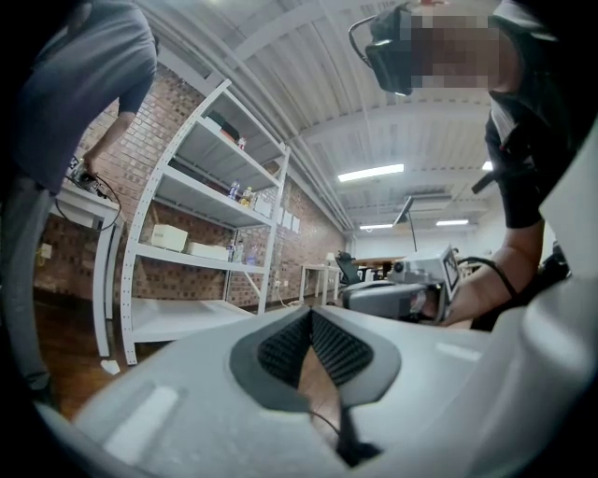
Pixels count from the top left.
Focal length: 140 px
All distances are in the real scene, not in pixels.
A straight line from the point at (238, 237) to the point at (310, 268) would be 162cm long.
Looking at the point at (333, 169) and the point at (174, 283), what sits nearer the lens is the point at (174, 283).
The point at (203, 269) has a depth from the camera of 123cm.
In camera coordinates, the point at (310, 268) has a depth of 277cm.
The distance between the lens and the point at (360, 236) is 531cm.
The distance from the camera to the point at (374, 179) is 299cm.
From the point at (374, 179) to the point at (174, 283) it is 393cm.
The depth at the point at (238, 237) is 161cm.
